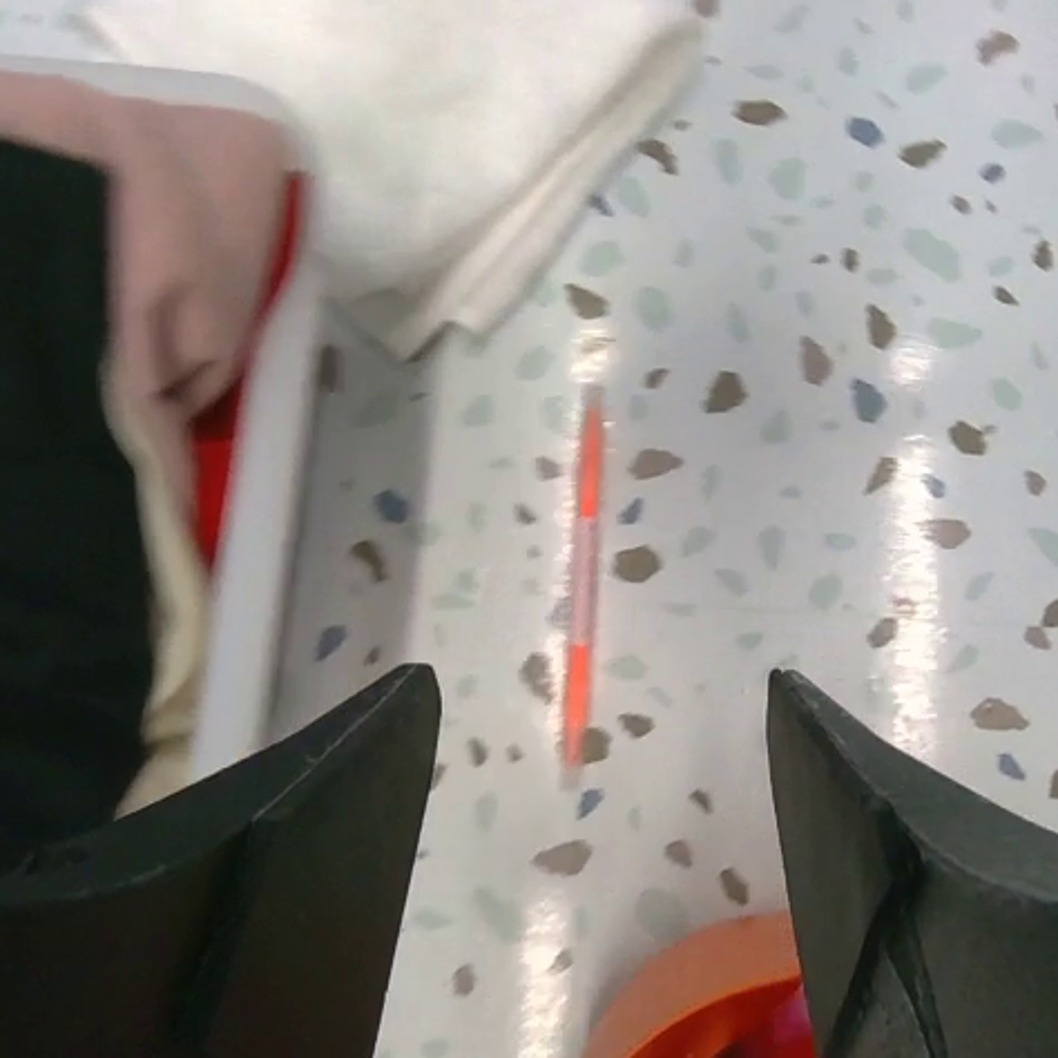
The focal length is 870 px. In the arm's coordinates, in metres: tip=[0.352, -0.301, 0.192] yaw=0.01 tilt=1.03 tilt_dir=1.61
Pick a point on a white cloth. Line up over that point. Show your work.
White cloth: at (467, 123)
Where the gripper would land: (647, 700)
Gap right in the picture ≈ -0.070 m
Gap up in the picture ≈ 0.224 m
Picture right, in the arm's axes = (cos(yaw), sin(yaw)) = (cos(0.01), sin(0.01)) = (1.000, 0.010)
Picture up, in the arm's axes = (-sin(yaw), cos(yaw)) = (-0.010, 1.000)
Move = gap right * picture right + gap up * picture up = -0.070 * (1.000, 0.010) + 0.224 * (-0.010, 1.000) = (-0.072, 0.223) m
Goal = tip + move = (0.352, -0.301) + (-0.072, 0.223) = (0.280, -0.078) m
Distance to move = sqrt((-0.072)^2 + 0.223^2) = 0.234 m
Lined up to begin with (within 0.02 m)? 0.234 >= 0.02, so no
